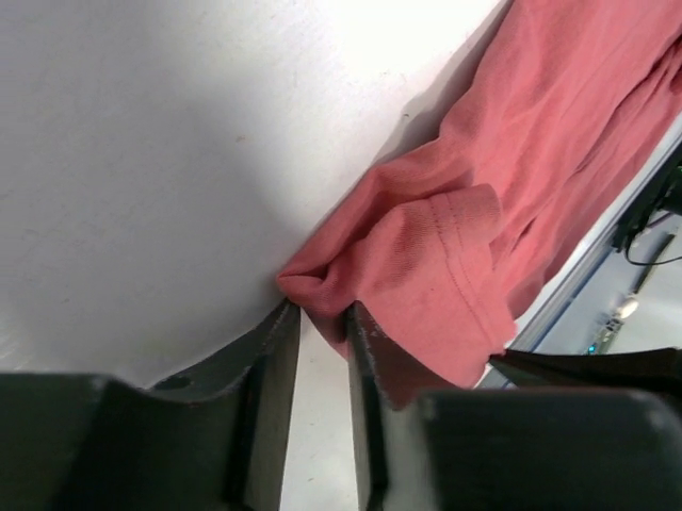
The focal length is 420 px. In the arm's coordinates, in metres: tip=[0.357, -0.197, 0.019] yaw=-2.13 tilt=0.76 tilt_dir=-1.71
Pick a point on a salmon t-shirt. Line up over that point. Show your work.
Salmon t-shirt: at (451, 234)
Spot straight below the gripper: (322, 307)
Error right in the picture ~ 0.047 m
Error up in the picture ~ 0.020 m
Picture right, in the arm's axes = (cos(yaw), sin(yaw)) = (cos(-2.13), sin(-2.13)) = (-0.531, -0.848)
Picture up, in the arm's axes = (-sin(yaw), cos(yaw)) = (0.848, -0.531)
Move = error right * picture right + error up * picture up = 0.047 * (-0.531, -0.848) + 0.020 * (0.848, -0.531) = (-0.008, -0.050) m
Target = tip + move = (0.357, -0.197) + (-0.008, -0.050) = (0.349, -0.247) m
Distance to move = sqrt((-0.008)**2 + (-0.050)**2) = 0.051 m
Lined up to begin with (within 0.02 m)? 0.051 >= 0.02, so no
